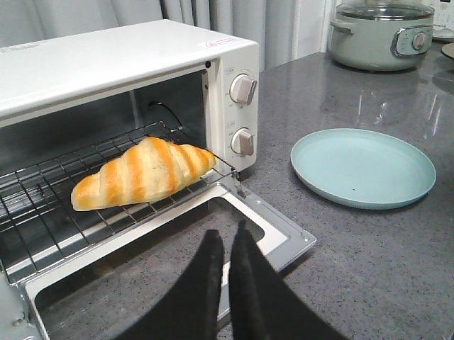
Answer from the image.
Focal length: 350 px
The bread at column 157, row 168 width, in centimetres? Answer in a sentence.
For the bread at column 157, row 168, the width is 6.0 centimetres.

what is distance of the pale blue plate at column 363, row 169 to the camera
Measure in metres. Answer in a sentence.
The depth of the pale blue plate at column 363, row 169 is 0.530 metres.

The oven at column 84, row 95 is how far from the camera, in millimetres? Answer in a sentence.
The estimated depth of the oven at column 84, row 95 from the camera is 307 millimetres.

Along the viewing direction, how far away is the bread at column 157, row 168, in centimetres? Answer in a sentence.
Measured from the camera, the bread at column 157, row 168 is 35.3 centimetres away.

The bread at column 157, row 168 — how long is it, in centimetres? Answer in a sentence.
Lengthwise, the bread at column 157, row 168 comes in at around 13.5 centimetres.

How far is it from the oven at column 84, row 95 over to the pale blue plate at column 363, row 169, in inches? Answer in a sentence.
The 3D distance between the oven at column 84, row 95 and the pale blue plate at column 363, row 169 comes to 15.9 inches.

